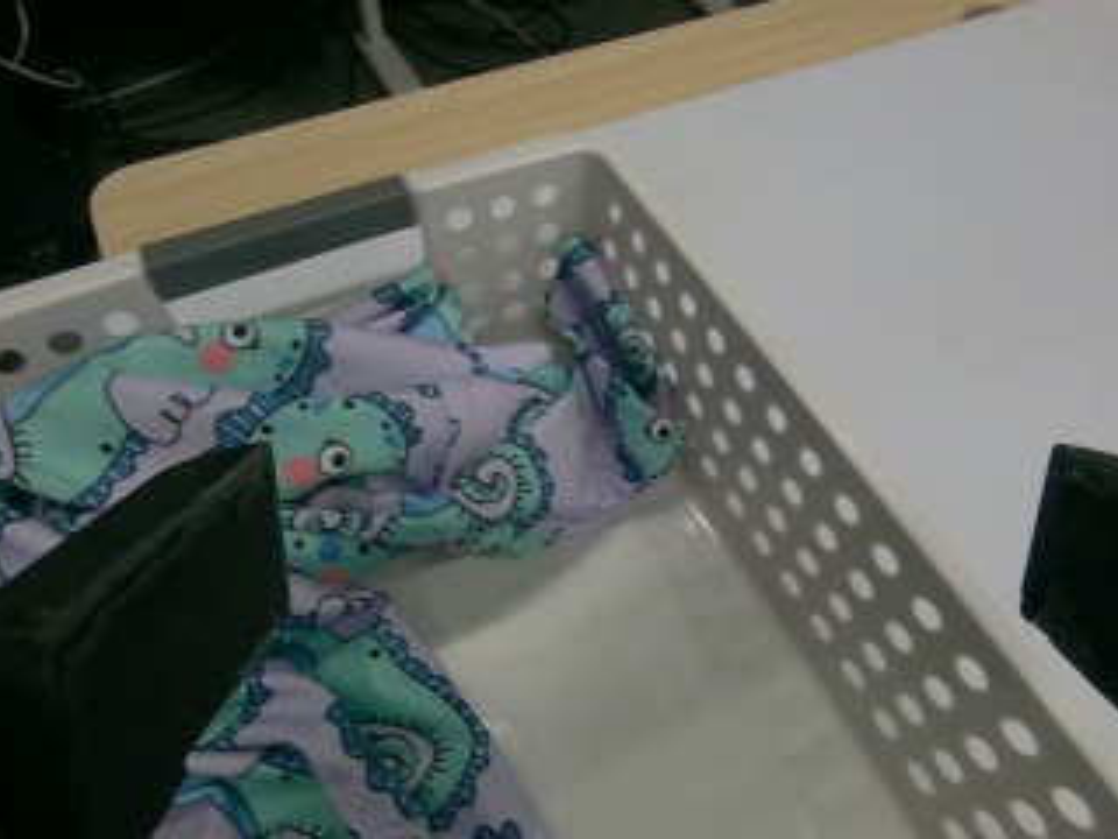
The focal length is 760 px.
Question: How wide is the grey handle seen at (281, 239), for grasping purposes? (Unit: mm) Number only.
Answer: 16

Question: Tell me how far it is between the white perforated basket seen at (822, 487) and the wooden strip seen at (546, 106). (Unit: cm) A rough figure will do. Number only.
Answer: 32

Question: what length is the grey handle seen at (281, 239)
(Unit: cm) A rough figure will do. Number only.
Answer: 8

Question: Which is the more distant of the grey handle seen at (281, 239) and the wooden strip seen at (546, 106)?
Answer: wooden strip

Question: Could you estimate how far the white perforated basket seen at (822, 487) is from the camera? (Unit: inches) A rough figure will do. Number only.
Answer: 8

